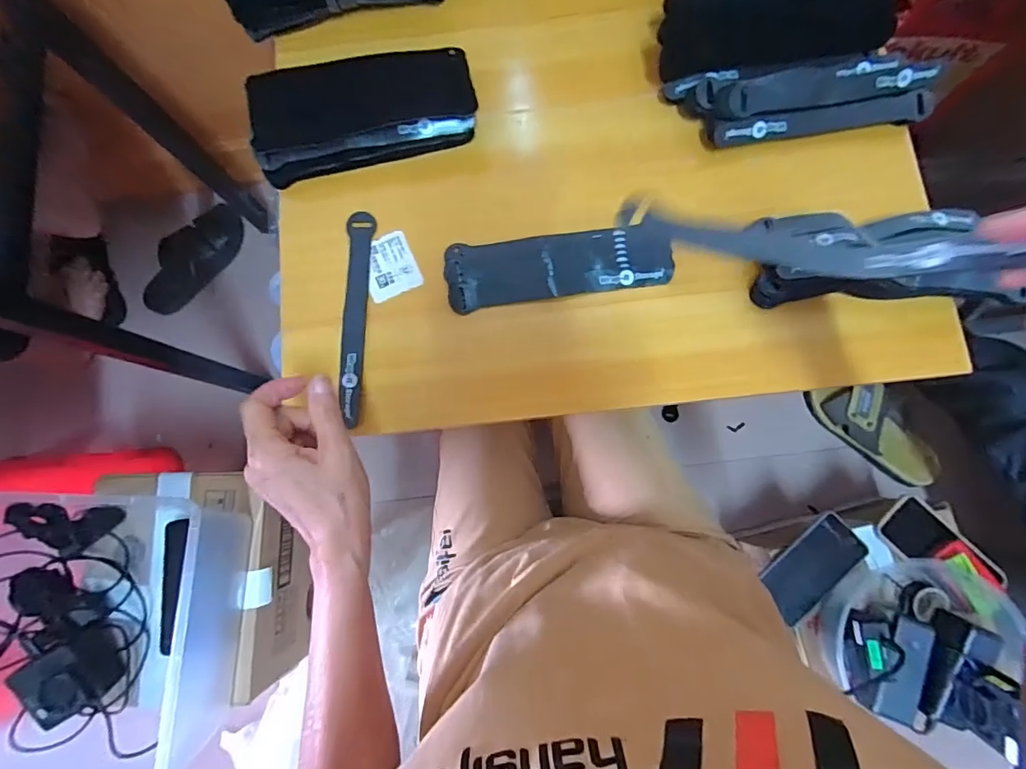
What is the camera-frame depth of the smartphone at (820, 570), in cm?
68.6
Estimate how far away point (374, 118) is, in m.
0.426
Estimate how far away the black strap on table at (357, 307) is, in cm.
43.2
